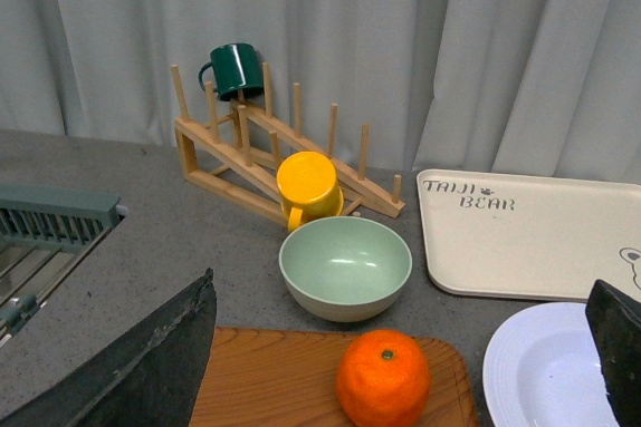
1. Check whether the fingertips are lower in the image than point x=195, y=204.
Yes.
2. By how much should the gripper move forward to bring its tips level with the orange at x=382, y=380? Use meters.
0.138 meters.
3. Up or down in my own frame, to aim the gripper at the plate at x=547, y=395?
Down.
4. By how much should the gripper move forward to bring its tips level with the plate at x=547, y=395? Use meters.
0.181 meters.
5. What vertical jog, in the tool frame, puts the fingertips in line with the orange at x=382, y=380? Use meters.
Down 0.199 meters.
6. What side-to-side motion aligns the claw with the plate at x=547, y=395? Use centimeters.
Right 16.1 centimeters.
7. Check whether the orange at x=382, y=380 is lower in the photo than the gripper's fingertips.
Yes.
